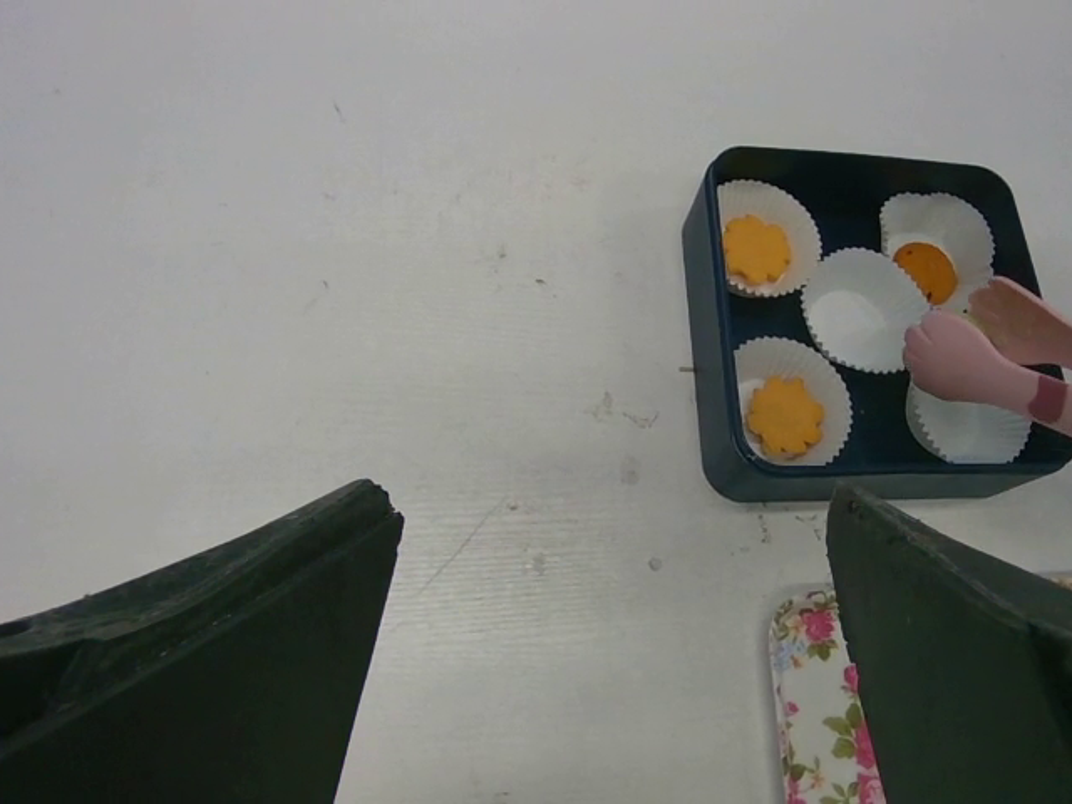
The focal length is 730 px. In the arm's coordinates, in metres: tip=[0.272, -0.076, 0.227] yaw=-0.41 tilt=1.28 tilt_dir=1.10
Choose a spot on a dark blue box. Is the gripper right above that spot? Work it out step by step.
Dark blue box: at (843, 185)
Where the gripper would land: (537, 613)
Offset right in the image ≈ 0.164 m
Offset up in the image ≈ 0.245 m
Image right, in the arm's axes = (cos(yaw), sin(yaw)) = (cos(-0.41), sin(-0.41)) = (0.917, -0.399)
Image up, in the arm's axes = (-sin(yaw), cos(yaw)) = (0.399, 0.917)
Move = offset right · image right + offset up · image up = 0.164 · (0.917, -0.399) + 0.245 · (0.399, 0.917) = (0.248, 0.159) m
New position = tip + move = (0.272, -0.076) + (0.248, 0.159) = (0.520, 0.083) m
Length of the move = √(0.248² + 0.159²) = 0.295 m
Lined up (within 0.02 m)? 0.295 ≥ 0.02, so no
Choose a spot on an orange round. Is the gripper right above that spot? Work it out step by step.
Orange round: at (927, 263)
Where the gripper would land: (537, 613)
Offset right in the image ≈ 0.227 m
Offset up in the image ≈ 0.214 m
Image right, in the arm's axes = (cos(yaw), sin(yaw)) = (cos(-0.41), sin(-0.41)) = (0.917, -0.399)
Image up, in the arm's axes = (-sin(yaw), cos(yaw)) = (0.399, 0.917)
Move = offset right · image right + offset up · image up = 0.227 · (0.917, -0.399) + 0.214 · (0.399, 0.917) = (0.294, 0.106) m
New position = tip + move = (0.272, -0.076) + (0.294, 0.106) = (0.566, 0.030) m
Length of the move = √(0.294² + 0.106²) = 0.313 m
Lined up (within 0.02 m)? 0.313 ≥ 0.02, so no
